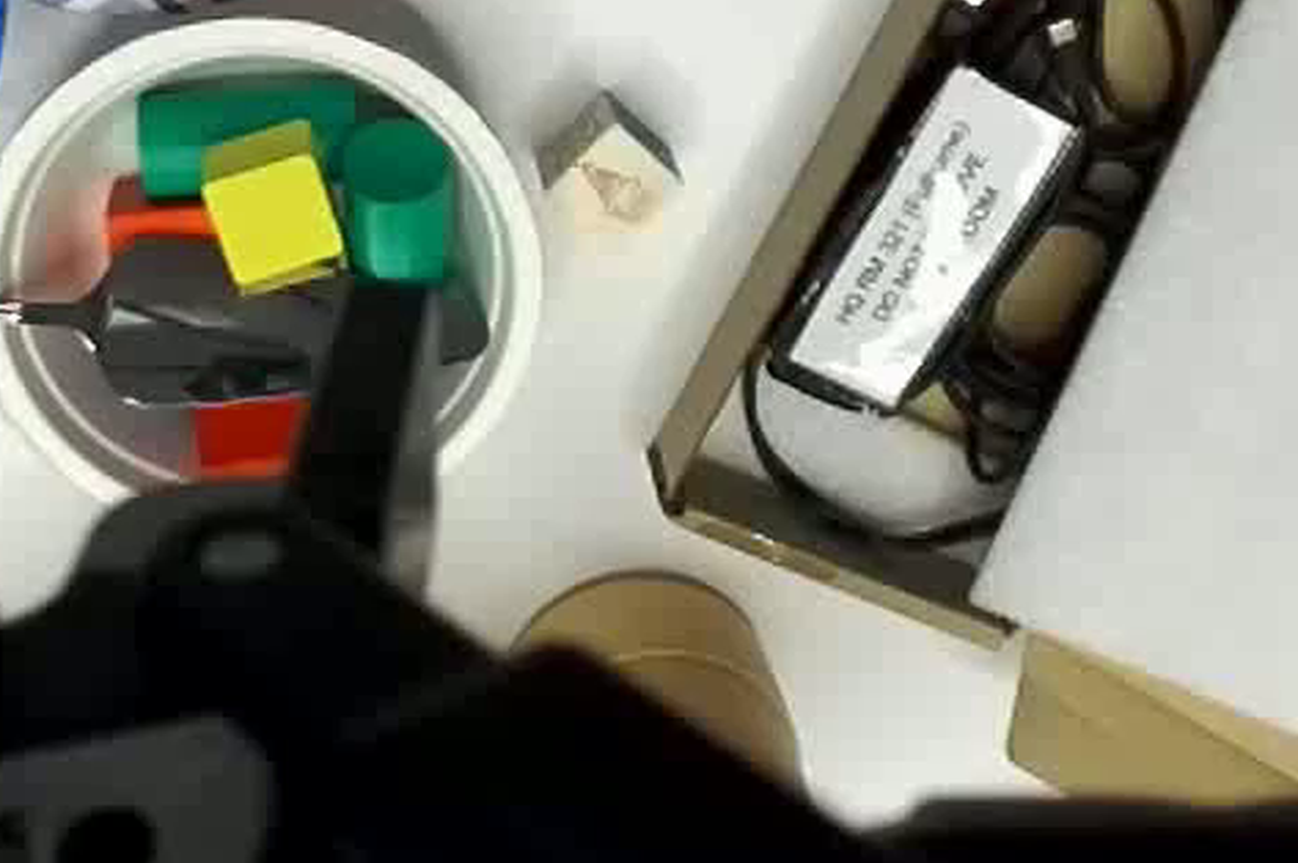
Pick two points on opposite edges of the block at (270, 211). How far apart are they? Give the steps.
Actual span ~ 4.2 cm
Opposite edges: (250, 133), (289, 284)
Apparent span = sqrt((289 - 250)**2 + (284 - 133)**2) = 156 px
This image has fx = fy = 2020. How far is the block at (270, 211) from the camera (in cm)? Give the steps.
Distance = focal length * actual span / apparent span = 2020 * 4.2 / 156 = 54.4 cm
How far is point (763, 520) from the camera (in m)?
0.633
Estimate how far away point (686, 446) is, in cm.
61.2
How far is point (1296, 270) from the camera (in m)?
0.586
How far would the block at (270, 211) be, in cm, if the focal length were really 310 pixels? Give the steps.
Distance = focal length * actual span / apparent span = 310 * 4.2 / 156 = 8.3 cm
